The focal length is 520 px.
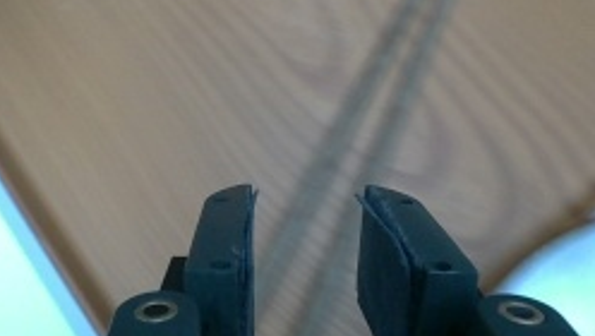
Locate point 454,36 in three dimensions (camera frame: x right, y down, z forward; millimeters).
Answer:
(63, -53, 221)

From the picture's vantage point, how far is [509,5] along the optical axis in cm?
23.2

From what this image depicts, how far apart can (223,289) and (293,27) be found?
0.517ft

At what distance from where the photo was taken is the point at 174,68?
0.655 ft

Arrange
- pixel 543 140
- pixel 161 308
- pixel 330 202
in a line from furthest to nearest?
pixel 543 140, pixel 330 202, pixel 161 308

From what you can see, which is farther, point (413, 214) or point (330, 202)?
point (330, 202)

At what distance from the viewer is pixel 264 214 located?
0.18 metres

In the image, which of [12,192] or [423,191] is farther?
[423,191]

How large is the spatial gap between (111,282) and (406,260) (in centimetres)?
11.5

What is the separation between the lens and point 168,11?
0.21m

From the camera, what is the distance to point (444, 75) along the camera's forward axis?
0.21 meters

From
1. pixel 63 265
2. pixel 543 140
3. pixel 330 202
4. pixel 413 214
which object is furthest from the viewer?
pixel 543 140

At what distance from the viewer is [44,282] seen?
6.42 inches

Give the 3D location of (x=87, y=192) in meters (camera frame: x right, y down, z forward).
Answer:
(-0.072, 0.009, 0.175)

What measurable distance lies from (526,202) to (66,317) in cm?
16.5

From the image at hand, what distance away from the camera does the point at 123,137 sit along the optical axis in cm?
18.5

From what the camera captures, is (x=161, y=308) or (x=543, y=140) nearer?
(x=161, y=308)

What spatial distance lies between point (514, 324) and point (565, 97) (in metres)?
0.17

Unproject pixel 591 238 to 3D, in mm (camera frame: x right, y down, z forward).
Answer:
(89, 22, 163)

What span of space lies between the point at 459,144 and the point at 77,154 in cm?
13.9

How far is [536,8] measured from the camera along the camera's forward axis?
0.23 m

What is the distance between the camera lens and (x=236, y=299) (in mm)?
75

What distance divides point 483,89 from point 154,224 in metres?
0.14
